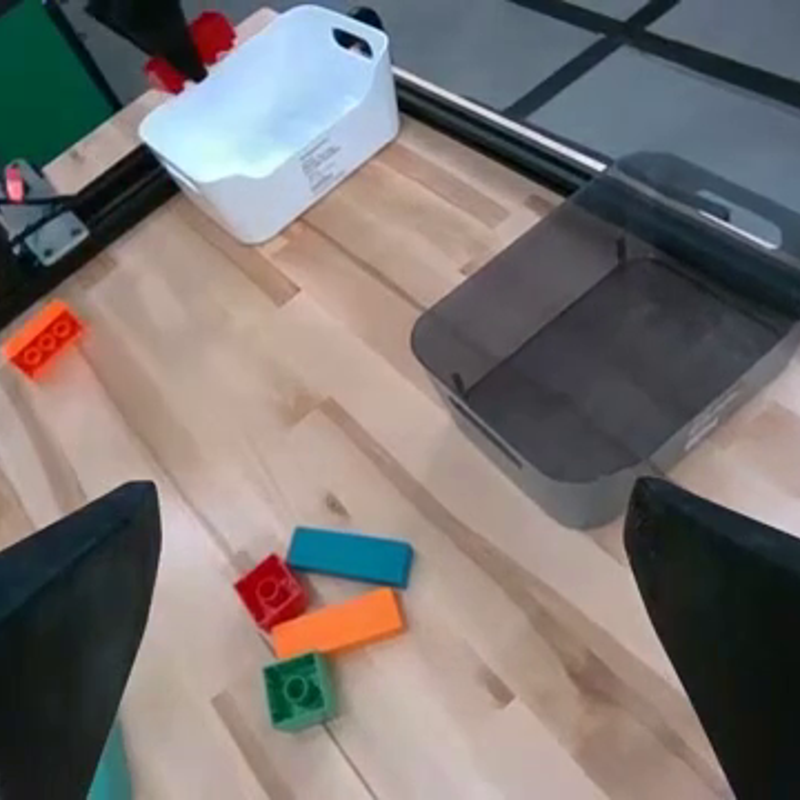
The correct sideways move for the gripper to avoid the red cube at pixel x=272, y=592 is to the right.
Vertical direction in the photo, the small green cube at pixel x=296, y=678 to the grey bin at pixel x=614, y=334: up.
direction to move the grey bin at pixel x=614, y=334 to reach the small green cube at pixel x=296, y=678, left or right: left
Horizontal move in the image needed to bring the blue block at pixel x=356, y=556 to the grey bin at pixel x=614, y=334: right.
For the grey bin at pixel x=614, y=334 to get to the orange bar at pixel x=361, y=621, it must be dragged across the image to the left.
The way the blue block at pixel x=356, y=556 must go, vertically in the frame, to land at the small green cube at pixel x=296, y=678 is down.
